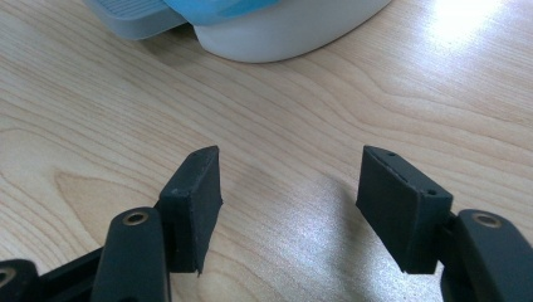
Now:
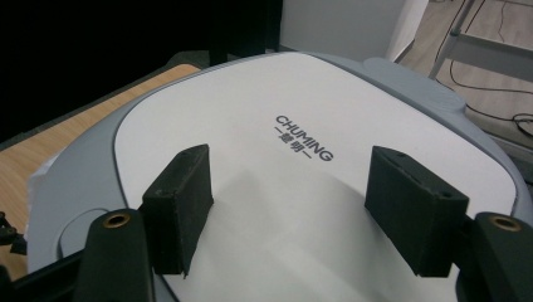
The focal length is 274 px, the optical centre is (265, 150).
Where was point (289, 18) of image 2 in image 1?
out of view
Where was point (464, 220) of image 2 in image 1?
on the gripper
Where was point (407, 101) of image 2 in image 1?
out of view
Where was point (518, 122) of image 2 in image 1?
out of view
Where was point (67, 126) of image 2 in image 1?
out of view
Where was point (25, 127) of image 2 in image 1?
out of view
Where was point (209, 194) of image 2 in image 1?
on the gripper
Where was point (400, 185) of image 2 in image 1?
on the gripper
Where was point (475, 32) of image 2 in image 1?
out of view
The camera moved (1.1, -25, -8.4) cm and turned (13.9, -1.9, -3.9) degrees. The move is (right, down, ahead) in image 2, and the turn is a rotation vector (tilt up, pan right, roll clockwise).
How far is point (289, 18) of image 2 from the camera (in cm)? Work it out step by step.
Same point in image 1: out of view, so can't triangulate
Depth ≈ 175.9 cm
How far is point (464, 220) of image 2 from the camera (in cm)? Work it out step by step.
Same point in image 1: it moves with the camera, so can't triangulate
Depth ≈ 6.3 cm
